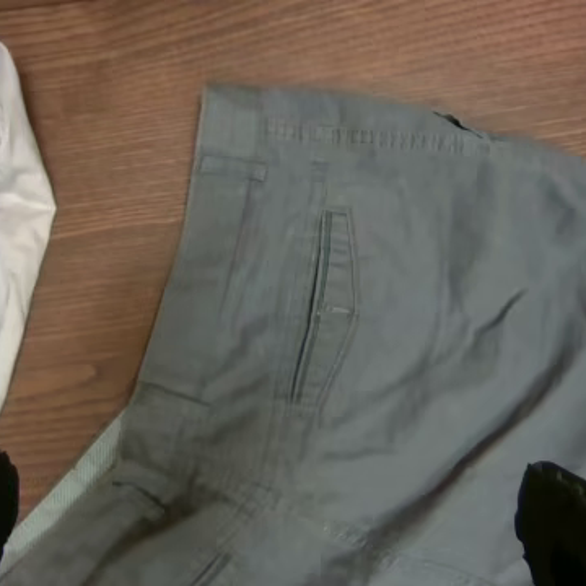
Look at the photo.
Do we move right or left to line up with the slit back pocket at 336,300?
Right
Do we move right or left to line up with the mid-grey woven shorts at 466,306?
Right
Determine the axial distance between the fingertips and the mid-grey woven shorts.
9.9 inches
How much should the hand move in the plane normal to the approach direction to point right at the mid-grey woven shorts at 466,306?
5.3 inches right and 3.8 inches down
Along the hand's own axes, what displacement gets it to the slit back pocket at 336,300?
1.8 inches right, 3.6 inches down and 10.0 inches forward
